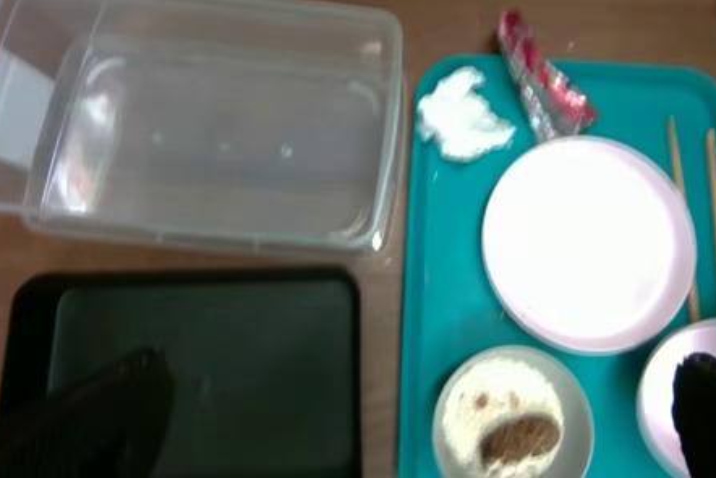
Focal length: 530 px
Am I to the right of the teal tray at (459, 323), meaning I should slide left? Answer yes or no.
No.
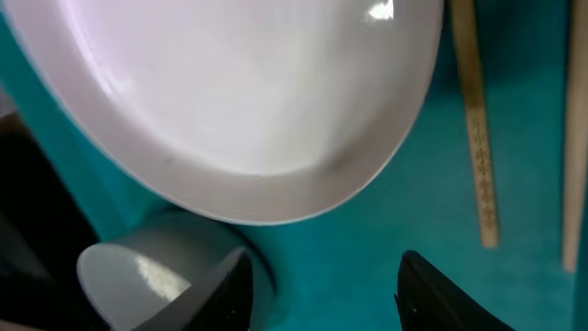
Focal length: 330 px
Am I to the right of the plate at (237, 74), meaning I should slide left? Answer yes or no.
Yes.
